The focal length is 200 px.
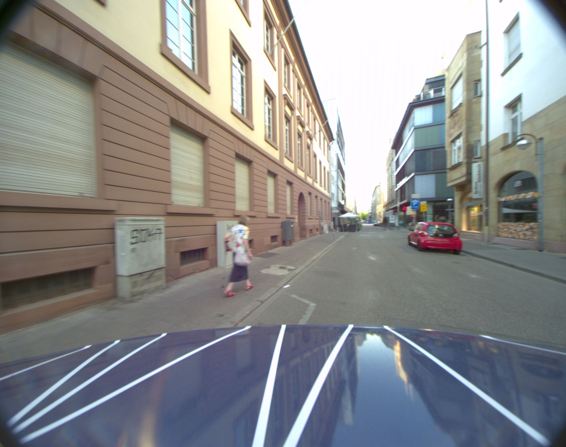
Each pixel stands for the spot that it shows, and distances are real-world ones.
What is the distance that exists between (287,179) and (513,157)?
11497 millimetres

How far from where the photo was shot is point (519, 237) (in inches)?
383

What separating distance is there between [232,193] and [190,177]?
1667 mm

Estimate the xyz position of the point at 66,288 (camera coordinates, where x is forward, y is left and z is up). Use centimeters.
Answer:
(324, 354, -102)

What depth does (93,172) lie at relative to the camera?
3.53m

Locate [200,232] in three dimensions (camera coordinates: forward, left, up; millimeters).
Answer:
(5751, 2412, -209)

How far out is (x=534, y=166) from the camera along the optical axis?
8475mm

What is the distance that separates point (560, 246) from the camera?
24.7ft

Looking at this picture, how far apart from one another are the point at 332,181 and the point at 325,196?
23.9 feet

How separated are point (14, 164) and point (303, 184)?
14325 millimetres

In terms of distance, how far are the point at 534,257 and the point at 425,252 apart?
3489mm

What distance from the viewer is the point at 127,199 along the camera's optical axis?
13.0ft

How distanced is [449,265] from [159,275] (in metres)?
9.23

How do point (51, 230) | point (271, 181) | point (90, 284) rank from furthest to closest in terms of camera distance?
1. point (271, 181)
2. point (90, 284)
3. point (51, 230)

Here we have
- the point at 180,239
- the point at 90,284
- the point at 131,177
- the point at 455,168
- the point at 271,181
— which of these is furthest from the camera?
the point at 455,168

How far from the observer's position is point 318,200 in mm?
21366

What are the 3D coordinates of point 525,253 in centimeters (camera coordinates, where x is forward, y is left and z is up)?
(868, -1054, -121)

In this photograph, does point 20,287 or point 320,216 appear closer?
point 20,287

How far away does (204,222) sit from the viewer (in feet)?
19.3

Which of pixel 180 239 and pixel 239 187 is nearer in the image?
pixel 180 239

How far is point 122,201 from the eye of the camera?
3881mm

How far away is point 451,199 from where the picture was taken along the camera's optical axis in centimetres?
2196

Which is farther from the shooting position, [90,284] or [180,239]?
[180,239]
